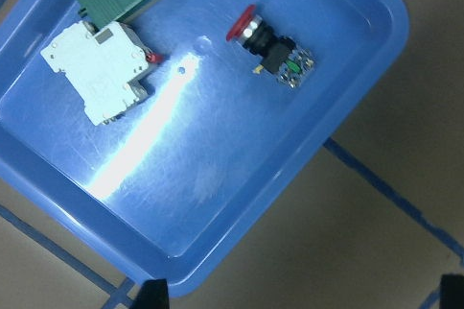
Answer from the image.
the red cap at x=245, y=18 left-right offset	left by 29 millimetres
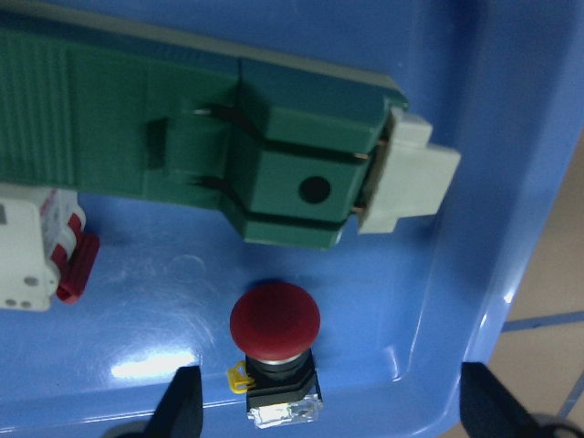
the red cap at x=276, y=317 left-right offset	left by 20 millimetres
